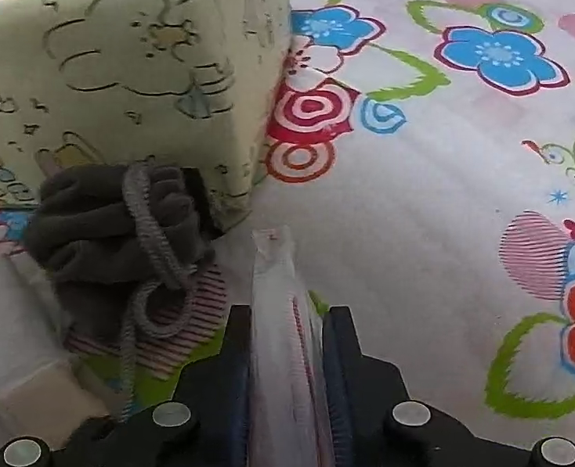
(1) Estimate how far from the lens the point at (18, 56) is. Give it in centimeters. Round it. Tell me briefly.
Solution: The camera is separated from the point at (18, 56) by 13 cm.
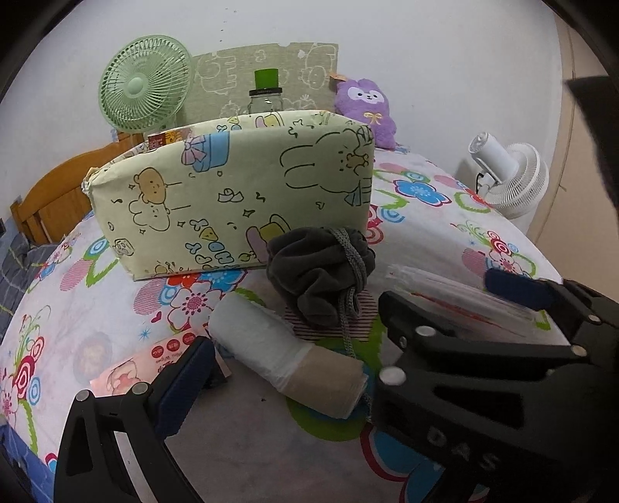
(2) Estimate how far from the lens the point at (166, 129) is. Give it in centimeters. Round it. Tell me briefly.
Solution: The camera is separated from the point at (166, 129) by 40 cm.
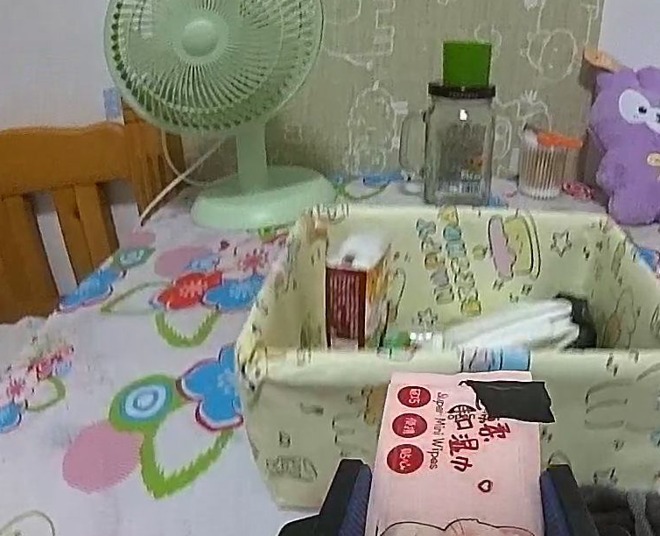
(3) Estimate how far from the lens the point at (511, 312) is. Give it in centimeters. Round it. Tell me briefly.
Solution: The camera is separated from the point at (511, 312) by 26 cm.
